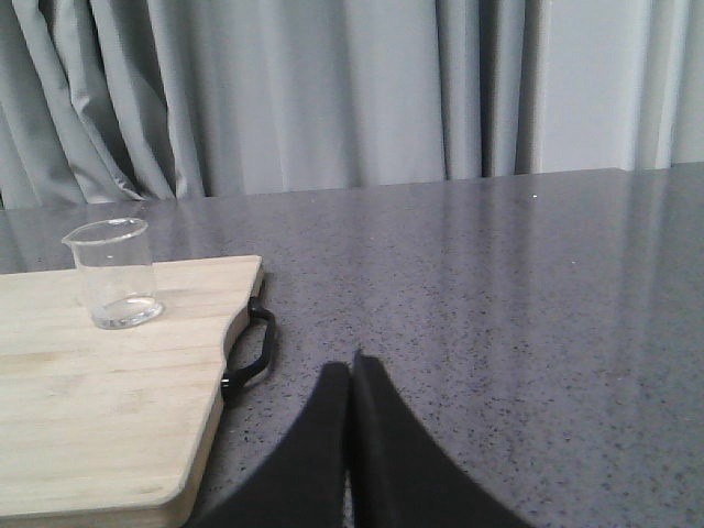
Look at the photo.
Q: Depth of the spot at column 628, row 58 from the viewer? Give it in centimetres.
A: 71.4
Q: I want to know how far the spot at column 414, row 360 is from the spot at column 90, row 228. Give it in centimetres.
A: 22.9
Q: Which of the two, the spot at column 444, row 134 or the spot at column 471, row 331, is further from the camera?
A: spot at column 444, row 134
Q: Let me check the distance from the spot at column 471, row 331 to the spot at column 444, row 134. Give it in centimetres.
A: 46.4
Q: Find the distance between the spot at column 90, row 228 and the camera. Give it in centimetres.
A: 36.0
Q: Of the spot at column 206, row 98 and the spot at column 414, row 360, which lies nearer to the camera?
A: spot at column 414, row 360
Q: What's the length of the vector from the spot at column 206, row 98 to the spot at column 344, row 146? Give it in centimetres.
A: 20.1
Q: i need the depth for the spot at column 344, row 146
Give it in centimetres.
A: 75.9
